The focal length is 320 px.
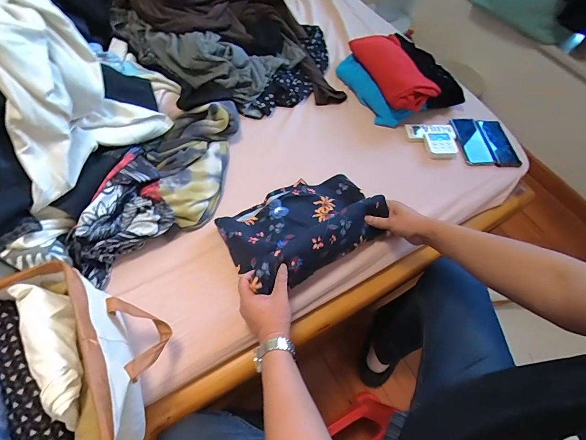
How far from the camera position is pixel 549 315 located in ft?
1.451

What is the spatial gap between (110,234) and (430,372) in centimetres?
66.5

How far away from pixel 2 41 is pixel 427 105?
92.6 cm

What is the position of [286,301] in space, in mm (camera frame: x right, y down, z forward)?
(-12, 141, 561)

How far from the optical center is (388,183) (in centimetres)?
94.1

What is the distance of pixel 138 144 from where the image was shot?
73.0 cm

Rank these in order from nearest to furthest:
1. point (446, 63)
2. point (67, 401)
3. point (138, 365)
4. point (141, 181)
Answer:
point (67, 401)
point (138, 365)
point (141, 181)
point (446, 63)

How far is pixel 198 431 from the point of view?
0.548m

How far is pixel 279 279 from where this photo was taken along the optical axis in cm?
57.3

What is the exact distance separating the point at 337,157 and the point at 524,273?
0.587 metres

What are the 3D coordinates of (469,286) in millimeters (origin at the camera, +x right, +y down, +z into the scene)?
(360, 135, 663)

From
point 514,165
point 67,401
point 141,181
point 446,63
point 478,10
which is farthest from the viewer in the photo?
point 446,63

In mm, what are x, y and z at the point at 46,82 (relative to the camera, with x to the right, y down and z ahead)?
(-393, -219, 516)

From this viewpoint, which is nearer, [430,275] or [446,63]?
[430,275]

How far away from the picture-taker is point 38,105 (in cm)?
51.6

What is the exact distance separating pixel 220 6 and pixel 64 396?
3.239ft

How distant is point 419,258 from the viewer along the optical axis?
0.749 m

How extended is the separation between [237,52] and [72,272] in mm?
668

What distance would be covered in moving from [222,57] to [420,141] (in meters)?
0.556

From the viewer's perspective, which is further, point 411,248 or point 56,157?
point 411,248

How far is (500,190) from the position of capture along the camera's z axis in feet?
2.647

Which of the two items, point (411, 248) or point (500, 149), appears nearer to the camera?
point (411, 248)

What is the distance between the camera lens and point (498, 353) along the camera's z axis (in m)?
0.586
